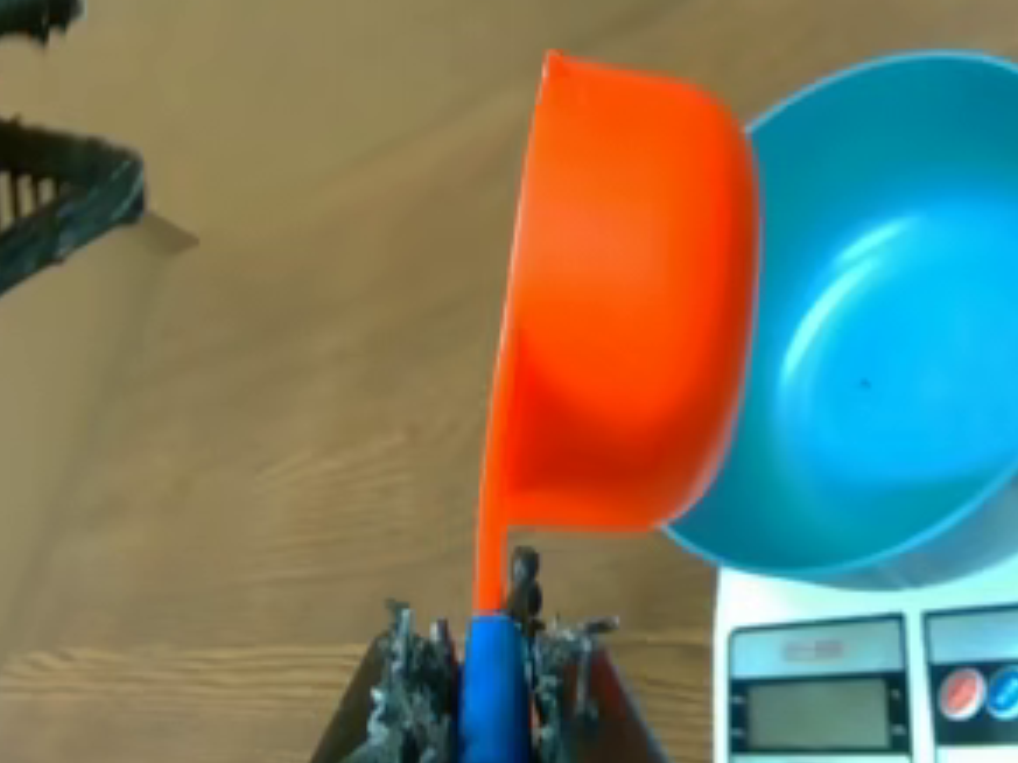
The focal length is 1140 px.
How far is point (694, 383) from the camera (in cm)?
12.2
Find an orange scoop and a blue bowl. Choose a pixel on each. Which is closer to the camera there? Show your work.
Orange scoop: pixel (641, 194), depth ≈ 12.4 cm
Blue bowl: pixel (949, 327), depth ≈ 37.1 cm
Comparison: 12.4 < 37.1
Closer: orange scoop
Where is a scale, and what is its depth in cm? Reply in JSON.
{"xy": [974, 708], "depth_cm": 32.8}
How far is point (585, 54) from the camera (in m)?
0.71
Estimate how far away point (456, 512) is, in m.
0.58
